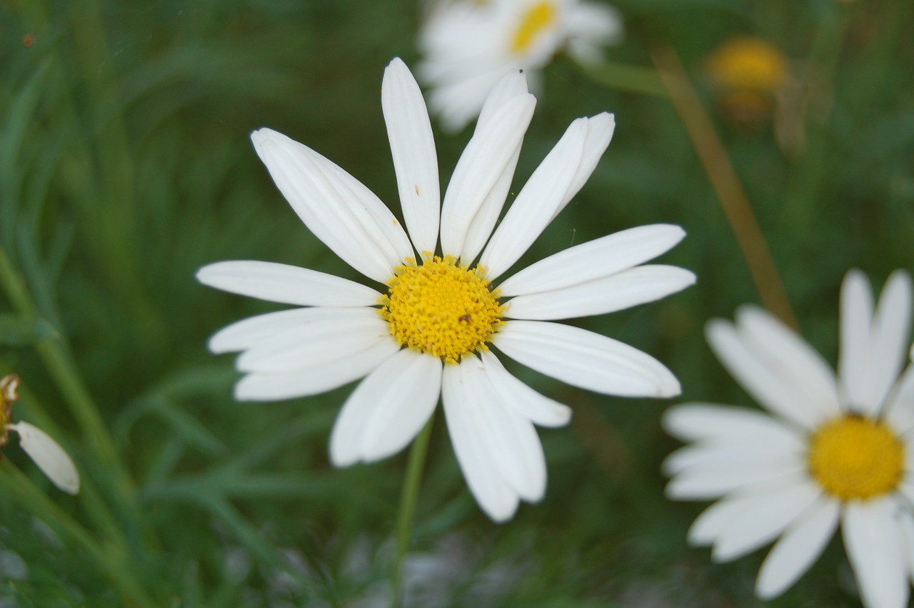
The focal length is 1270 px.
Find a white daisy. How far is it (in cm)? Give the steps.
Position in the image: (446, 296)
Edge pixels: (201, 281), (691, 281)
Apparent span = 691 − 201 = 490 px
Physical span ≈ 5.1 cm
Distance = focal length × physical span ÷ apparent span = 1270 × 5.1 ÷ 490 = 13.2 cm
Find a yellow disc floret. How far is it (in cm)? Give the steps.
Position in the image: (440, 308)
Edge pixels: (388, 293), (500, 324)
Apparent span = √((500 − 388)² + (324 − 293)²) = 116 px
Physical span ≈ 1.3 cm
Distance = focal length × physical span ÷ apparent span = 1270 × 1.3 ÷ 116 = 14.2 cm
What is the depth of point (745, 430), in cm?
18.1
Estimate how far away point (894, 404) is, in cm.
17.4
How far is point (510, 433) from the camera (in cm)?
12.5
